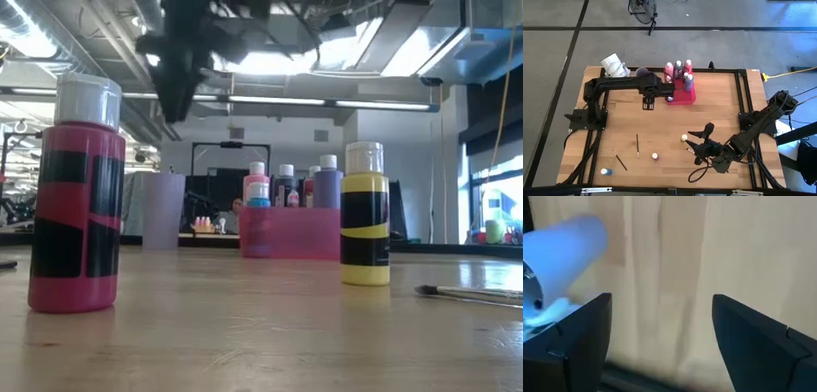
By how much, and which way, is the cup @ (543, 269) off to the side of the gripper? Tell me briefly.
Answer:
It's 9.1 centimetres to the left.
Tell me the along-axis distance from the gripper's tips to the cup @ (543, 269). Tell me briefly.
Answer:
10.6 centimetres or so.
